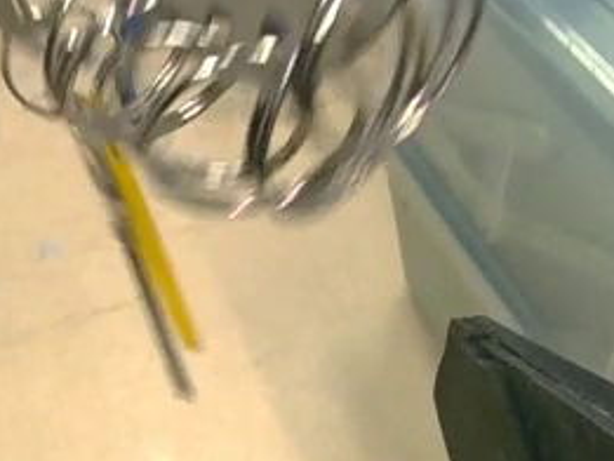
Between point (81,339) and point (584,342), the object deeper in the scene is point (81,339).
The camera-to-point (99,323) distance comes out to 50.3 centimetres.
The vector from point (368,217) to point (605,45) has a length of 25.2 centimetres.
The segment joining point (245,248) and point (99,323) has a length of 8.3 centimetres.
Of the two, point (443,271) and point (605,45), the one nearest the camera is point (605,45).
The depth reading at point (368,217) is 53.7 centimetres.
